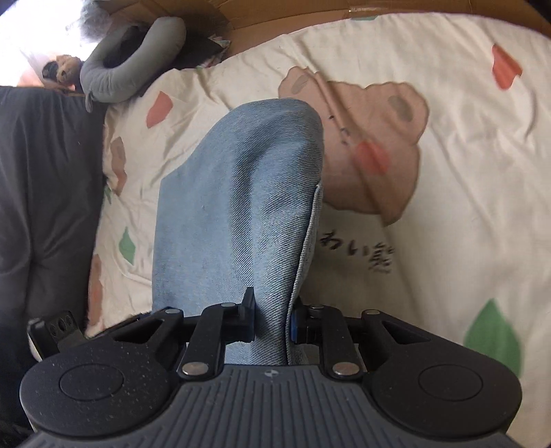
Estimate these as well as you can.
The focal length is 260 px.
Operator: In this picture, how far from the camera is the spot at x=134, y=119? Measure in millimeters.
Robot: 456 millimeters
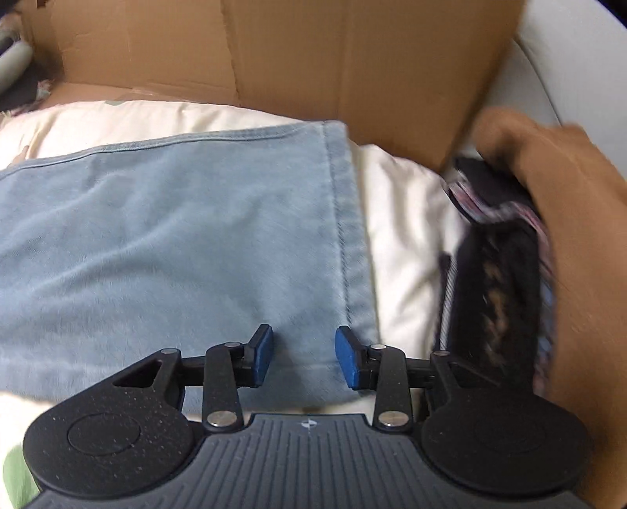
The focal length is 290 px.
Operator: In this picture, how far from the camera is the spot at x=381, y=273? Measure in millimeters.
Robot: 188 millimeters
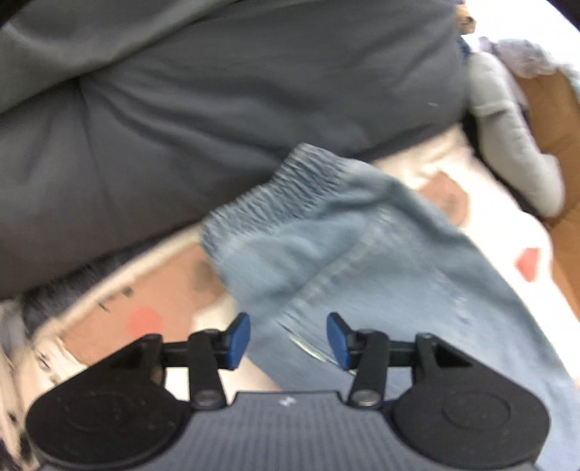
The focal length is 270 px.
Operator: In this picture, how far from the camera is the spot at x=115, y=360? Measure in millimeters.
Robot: 75 millimeters
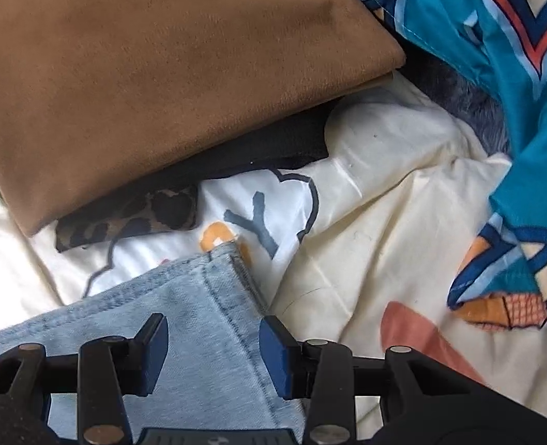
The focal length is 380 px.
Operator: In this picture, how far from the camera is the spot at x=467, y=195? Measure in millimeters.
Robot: 220 millimeters
